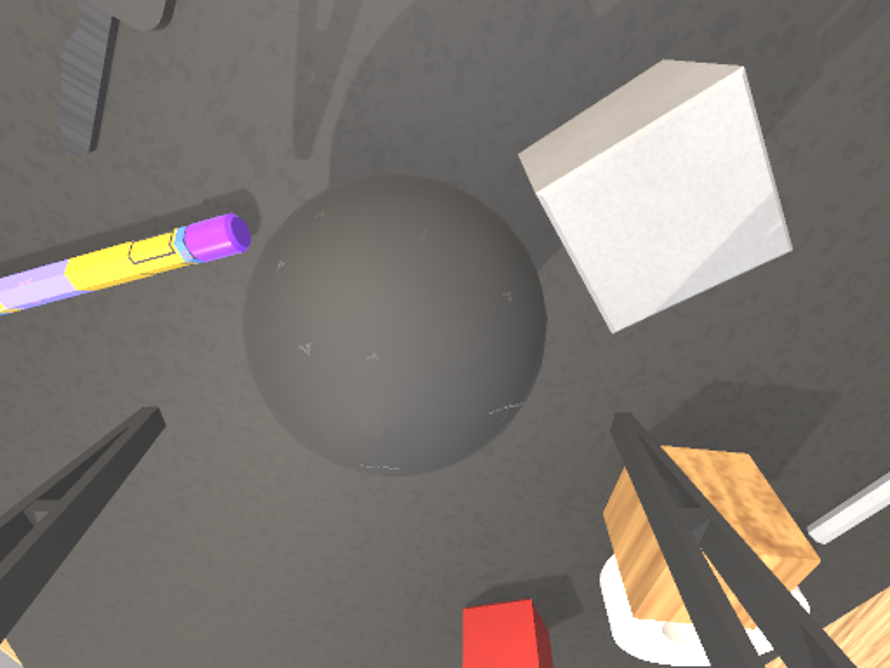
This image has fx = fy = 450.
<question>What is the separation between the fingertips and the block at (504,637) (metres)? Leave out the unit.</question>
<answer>0.159</answer>
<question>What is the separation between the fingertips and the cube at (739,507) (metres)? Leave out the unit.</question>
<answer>0.108</answer>
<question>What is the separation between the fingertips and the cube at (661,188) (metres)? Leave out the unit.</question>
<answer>0.058</answer>
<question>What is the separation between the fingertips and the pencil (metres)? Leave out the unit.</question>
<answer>0.077</answer>
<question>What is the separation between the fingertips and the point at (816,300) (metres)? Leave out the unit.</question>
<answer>0.112</answer>
